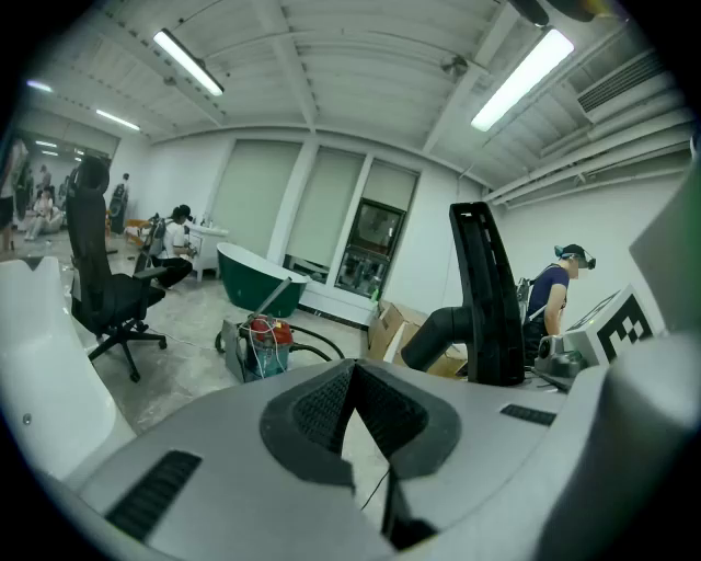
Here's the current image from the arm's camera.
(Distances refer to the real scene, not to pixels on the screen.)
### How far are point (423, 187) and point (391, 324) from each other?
2.00 metres.

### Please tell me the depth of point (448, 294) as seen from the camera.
2.24 metres.

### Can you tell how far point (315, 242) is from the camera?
2.42 metres.

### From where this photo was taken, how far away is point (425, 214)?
2.16 metres.

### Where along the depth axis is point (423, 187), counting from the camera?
2.12 metres.

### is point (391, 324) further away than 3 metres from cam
No.

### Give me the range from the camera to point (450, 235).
2.17 metres.

